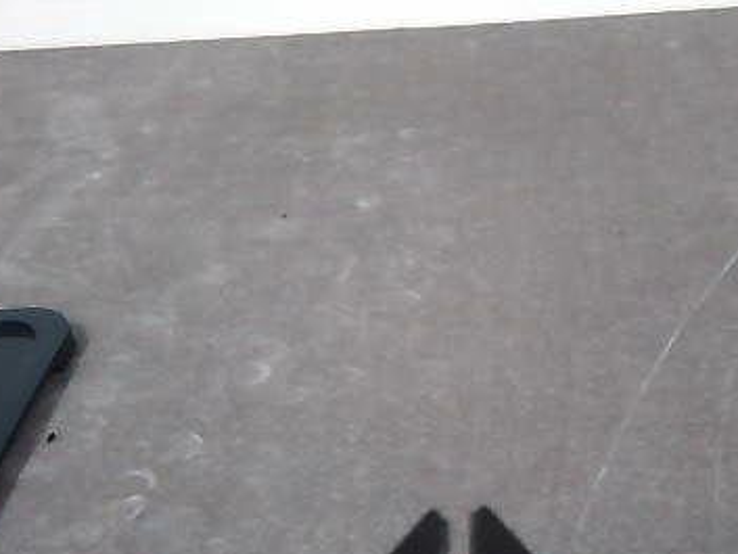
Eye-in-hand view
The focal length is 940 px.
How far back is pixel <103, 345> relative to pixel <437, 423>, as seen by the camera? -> 0.062 metres
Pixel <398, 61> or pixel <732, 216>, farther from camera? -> pixel <398, 61>
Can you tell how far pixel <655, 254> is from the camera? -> 0.393 metres
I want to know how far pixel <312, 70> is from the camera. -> 0.627 metres
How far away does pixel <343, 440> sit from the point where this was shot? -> 0.313 metres
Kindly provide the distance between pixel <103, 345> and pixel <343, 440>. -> 0.117 metres
